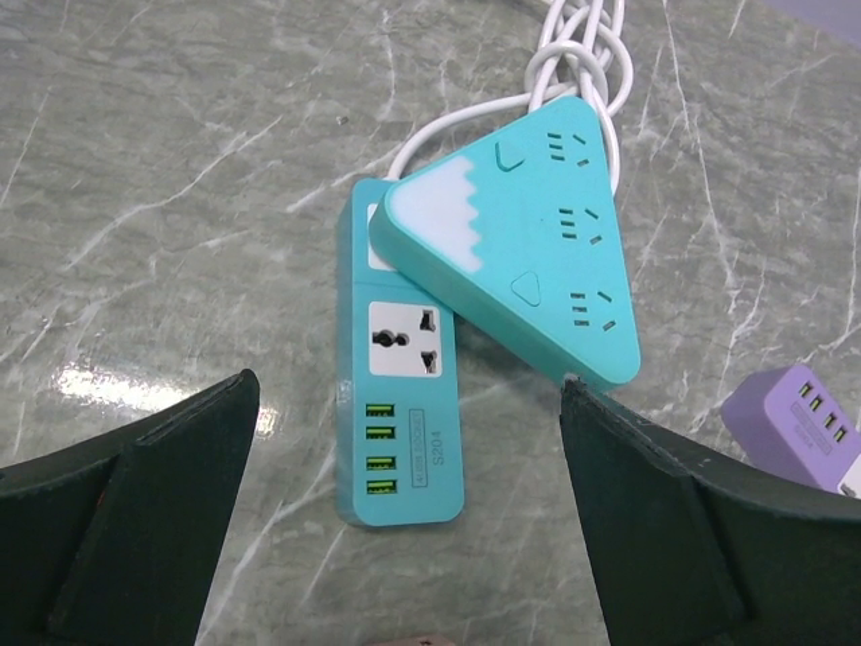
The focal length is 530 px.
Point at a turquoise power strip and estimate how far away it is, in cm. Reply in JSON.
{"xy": [503, 228], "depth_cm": 23.1}
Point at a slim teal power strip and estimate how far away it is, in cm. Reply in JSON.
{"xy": [398, 471], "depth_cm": 21.7}
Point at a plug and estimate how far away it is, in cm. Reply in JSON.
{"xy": [790, 427], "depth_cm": 28.9}
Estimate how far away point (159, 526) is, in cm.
9.6
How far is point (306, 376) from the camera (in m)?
0.250
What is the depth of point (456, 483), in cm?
22.4
